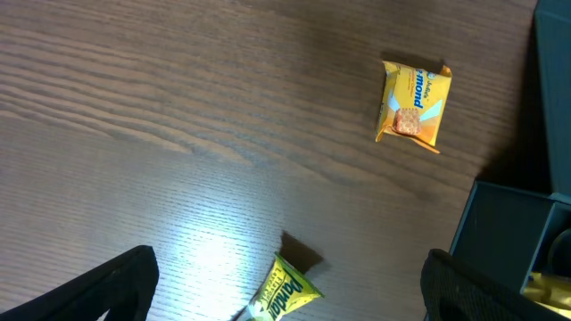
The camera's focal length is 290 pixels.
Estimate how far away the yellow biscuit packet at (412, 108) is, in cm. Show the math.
True size ≈ 5.8 cm
Opposite edges: (410, 138), (417, 69)
Size in pixels = √((417 − 410)² + (138 − 69)²) = 69 px
Depth = focal length × true size / size in pixels = 290 × 5.8 / 69 = 24.4 cm
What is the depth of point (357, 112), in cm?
27.1
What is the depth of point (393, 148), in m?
0.28
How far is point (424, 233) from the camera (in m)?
0.28
